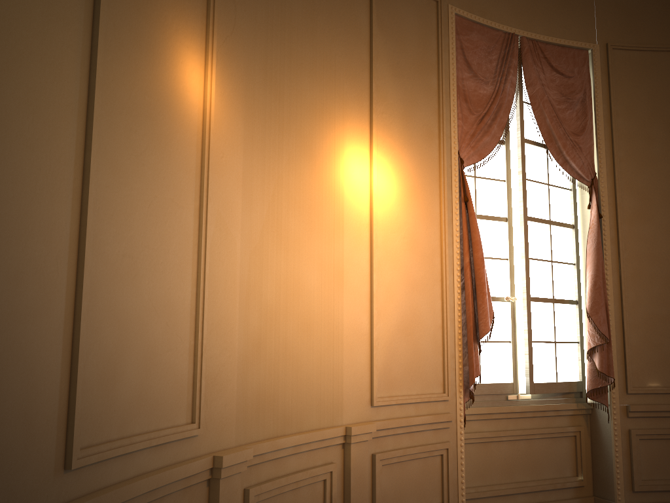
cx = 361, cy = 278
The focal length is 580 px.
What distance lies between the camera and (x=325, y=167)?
10.4 feet

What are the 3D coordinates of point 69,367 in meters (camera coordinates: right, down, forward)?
(-0.77, 0.24, 1.53)

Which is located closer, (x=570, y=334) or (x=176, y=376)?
(x=176, y=376)

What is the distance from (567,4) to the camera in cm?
472

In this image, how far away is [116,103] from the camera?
178 centimetres

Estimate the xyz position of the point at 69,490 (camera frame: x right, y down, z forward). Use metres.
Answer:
(-0.77, 0.56, 1.52)

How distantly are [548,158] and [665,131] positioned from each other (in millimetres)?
983

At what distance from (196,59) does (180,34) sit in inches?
4.7

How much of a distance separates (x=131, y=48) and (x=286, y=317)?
4.51 feet

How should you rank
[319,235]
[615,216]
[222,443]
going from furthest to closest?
[615,216] > [319,235] > [222,443]

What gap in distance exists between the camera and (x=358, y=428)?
10.2ft

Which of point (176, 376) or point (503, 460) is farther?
point (503, 460)

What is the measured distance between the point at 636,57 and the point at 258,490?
4.47 m

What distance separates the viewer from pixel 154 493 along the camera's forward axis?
1884 millimetres

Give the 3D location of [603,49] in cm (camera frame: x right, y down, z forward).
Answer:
(198, -187, 474)

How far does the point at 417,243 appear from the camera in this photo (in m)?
3.75

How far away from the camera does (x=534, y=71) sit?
14.8ft

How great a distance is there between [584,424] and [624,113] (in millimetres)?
2508

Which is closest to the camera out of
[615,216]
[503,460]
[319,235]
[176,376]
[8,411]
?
[8,411]

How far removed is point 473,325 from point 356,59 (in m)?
1.85

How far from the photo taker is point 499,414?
4246mm

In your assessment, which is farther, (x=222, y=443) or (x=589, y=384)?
(x=589, y=384)

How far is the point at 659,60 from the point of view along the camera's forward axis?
15.7 ft
